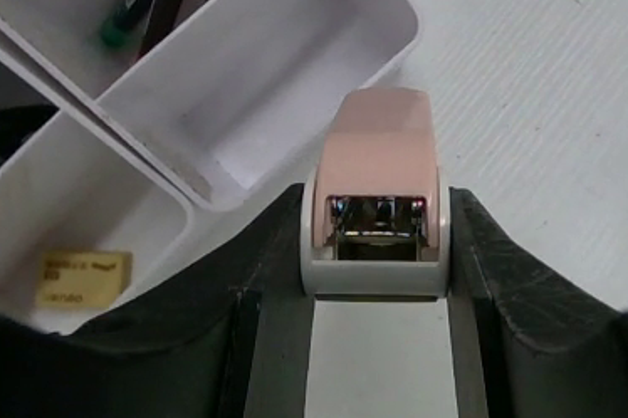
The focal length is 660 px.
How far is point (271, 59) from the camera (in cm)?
27.6
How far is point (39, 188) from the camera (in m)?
0.21
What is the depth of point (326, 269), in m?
0.10
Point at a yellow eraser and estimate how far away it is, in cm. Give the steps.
Pixel: (78, 279)
Opposite edges: (39, 279), (130, 279)
Size in pixels = 130 − 39 = 91 px
Physical size ≈ 3.4 cm
Depth = focal length × physical size ÷ size in pixels = 660 × 3.4 ÷ 91 = 24.7 cm
